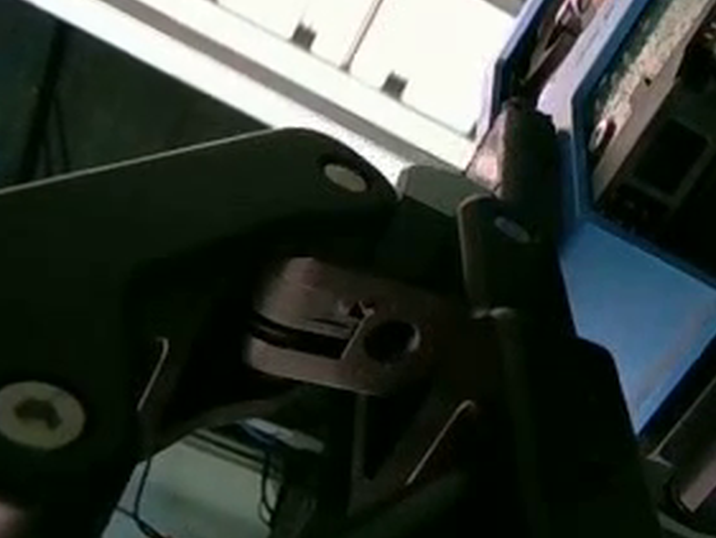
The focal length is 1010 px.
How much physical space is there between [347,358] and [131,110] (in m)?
1.28

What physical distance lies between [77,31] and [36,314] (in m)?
1.28

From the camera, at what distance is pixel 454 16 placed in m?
0.39

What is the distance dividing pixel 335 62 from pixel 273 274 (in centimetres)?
31.7

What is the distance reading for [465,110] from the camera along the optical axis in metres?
0.41

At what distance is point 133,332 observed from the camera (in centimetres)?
9.2

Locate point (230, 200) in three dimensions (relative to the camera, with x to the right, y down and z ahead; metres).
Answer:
(-0.012, -0.007, 0.105)

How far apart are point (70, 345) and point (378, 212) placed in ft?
0.14

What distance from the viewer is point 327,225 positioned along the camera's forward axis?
0.11 metres

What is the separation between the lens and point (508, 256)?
11.3 cm

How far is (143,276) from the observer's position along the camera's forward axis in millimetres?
93

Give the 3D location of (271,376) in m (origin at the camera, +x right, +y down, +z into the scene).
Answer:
(-0.009, 0.012, 0.113)

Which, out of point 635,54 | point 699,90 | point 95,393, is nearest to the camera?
point 95,393

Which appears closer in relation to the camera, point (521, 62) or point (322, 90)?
point (521, 62)

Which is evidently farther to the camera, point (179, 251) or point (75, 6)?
point (75, 6)

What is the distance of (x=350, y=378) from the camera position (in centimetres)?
11.3

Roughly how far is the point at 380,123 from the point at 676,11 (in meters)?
0.29

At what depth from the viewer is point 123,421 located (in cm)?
7.8

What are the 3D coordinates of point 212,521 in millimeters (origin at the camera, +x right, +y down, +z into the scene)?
(-200, 357, 1472)

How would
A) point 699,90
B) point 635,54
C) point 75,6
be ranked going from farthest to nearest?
point 75,6 → point 635,54 → point 699,90

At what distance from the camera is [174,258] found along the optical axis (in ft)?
0.32

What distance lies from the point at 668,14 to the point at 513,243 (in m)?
0.05
